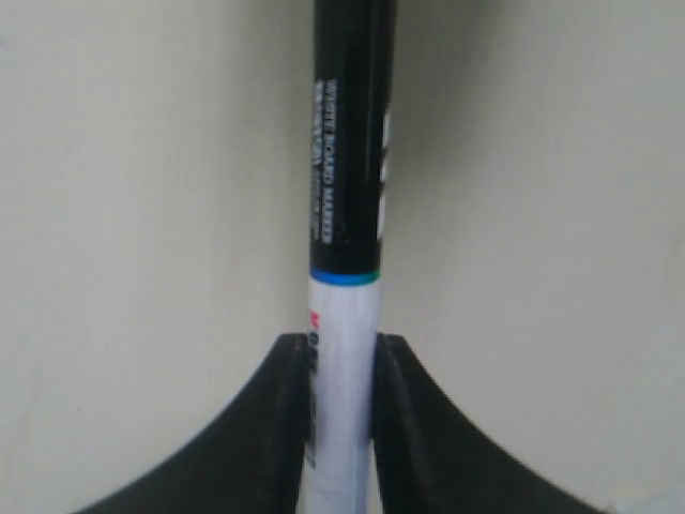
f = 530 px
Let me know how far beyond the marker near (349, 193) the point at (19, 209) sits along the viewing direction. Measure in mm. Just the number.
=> 44
